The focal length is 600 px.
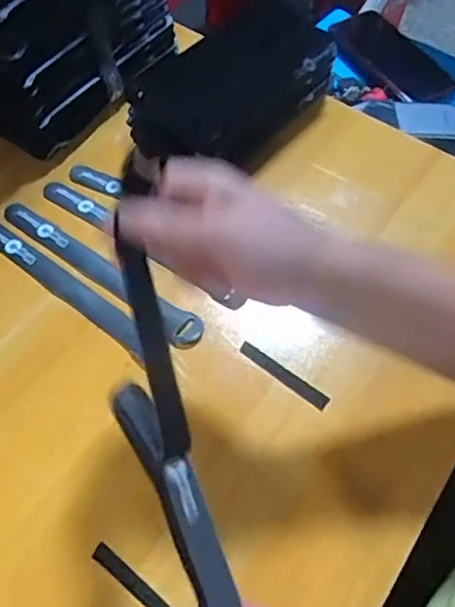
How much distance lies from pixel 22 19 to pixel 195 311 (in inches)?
10.67

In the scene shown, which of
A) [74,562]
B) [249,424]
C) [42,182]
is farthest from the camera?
[42,182]

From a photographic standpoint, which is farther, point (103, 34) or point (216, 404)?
point (103, 34)

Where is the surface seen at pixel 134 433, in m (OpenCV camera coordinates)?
(-0.043, 0.059, 0.280)

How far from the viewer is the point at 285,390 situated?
42.8 cm

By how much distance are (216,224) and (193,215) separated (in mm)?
13

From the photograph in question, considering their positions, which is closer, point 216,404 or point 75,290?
point 216,404

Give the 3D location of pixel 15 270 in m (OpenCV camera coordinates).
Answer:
(-0.170, -0.026, 0.473)

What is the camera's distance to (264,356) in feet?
1.446

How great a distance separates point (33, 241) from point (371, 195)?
0.975 ft

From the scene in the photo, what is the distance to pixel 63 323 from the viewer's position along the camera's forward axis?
44.7cm

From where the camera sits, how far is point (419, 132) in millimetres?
658

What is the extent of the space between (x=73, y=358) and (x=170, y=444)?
0.558ft

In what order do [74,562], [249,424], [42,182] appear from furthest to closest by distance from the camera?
[42,182] > [249,424] > [74,562]

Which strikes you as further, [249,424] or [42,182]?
[42,182]

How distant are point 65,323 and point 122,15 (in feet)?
1.013

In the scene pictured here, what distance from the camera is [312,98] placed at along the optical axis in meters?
0.579

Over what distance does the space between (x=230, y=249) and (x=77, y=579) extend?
21.4 centimetres

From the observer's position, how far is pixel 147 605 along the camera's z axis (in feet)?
1.176

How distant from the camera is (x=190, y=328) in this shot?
1.468 feet

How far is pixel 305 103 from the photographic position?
0.585 meters

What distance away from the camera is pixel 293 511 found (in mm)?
389

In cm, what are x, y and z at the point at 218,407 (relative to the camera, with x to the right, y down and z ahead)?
(-0.7, 7.0, 41.5)
